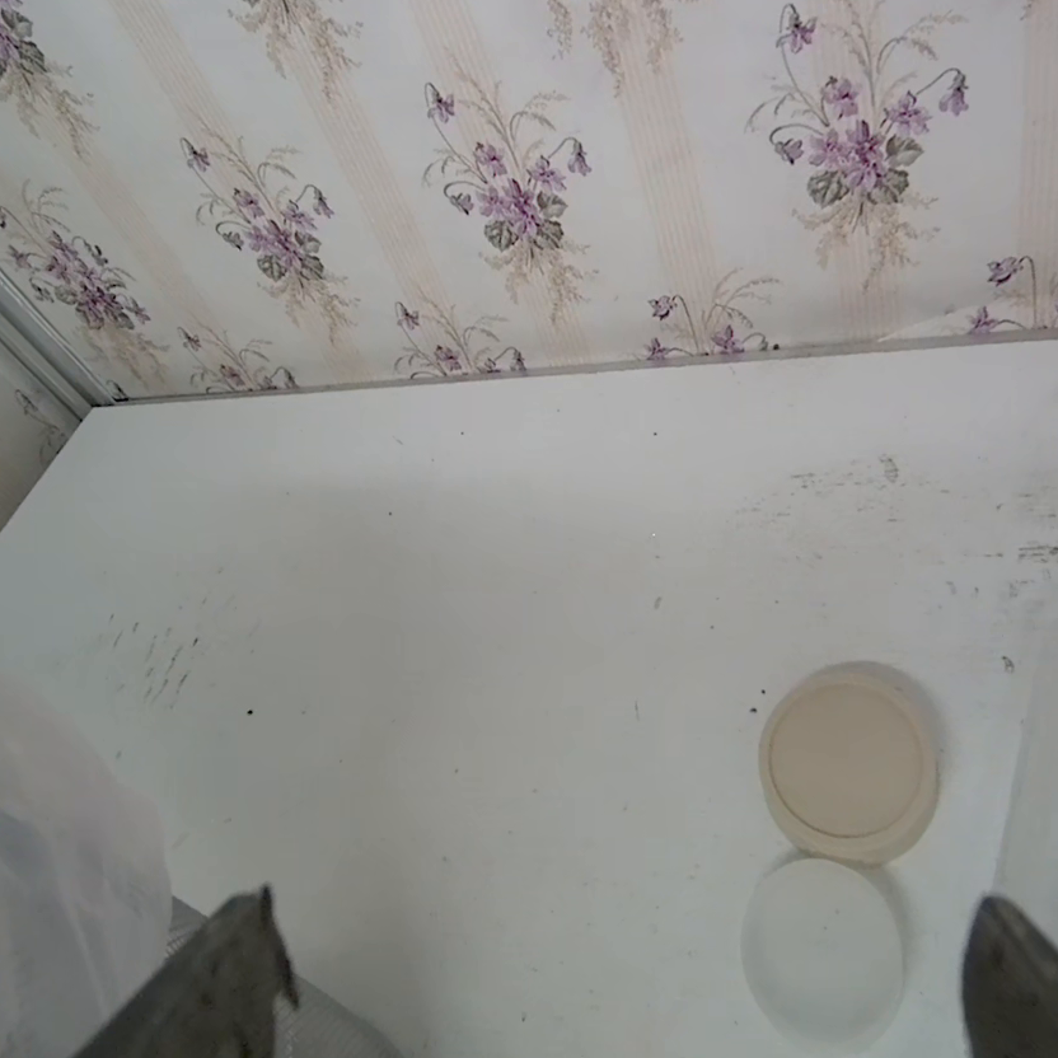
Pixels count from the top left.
- When a scanner sweeps this picture from top to bottom, does it reach the white lid at (x=824, y=955) later than the tan lid at (x=850, y=762)?
A: yes
B: no
- A
- Which image half, left or right, should the arm drop a lid in so it is on the other side from the white lid at (x=824, y=955)?
A: left
B: right
- A
